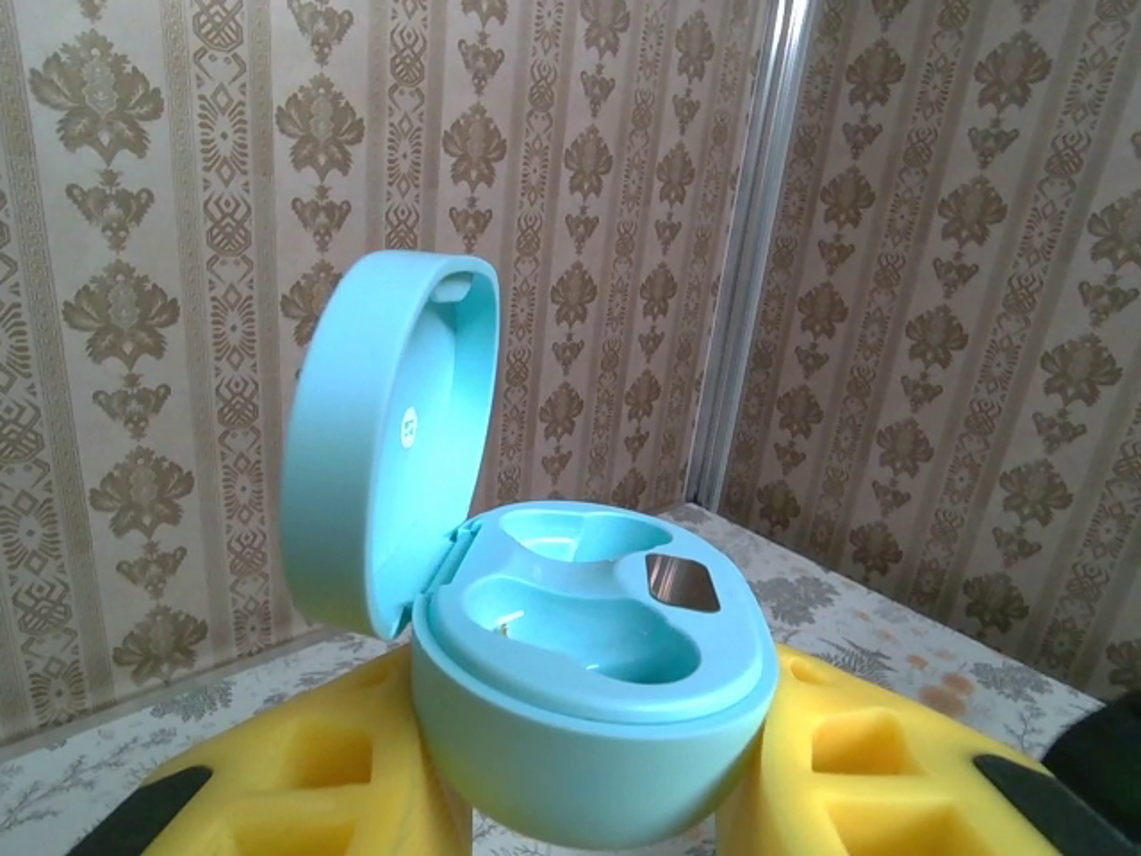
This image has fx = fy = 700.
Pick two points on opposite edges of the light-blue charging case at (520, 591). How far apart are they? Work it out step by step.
Physical span ≈ 5.7 cm
Opposite edges: (313, 337), (703, 815)
Span in pixels = √((703 − 313)² + (815 − 337)²) = 617 px
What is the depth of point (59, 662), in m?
0.515
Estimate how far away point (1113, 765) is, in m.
0.210
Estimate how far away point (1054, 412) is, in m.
0.703
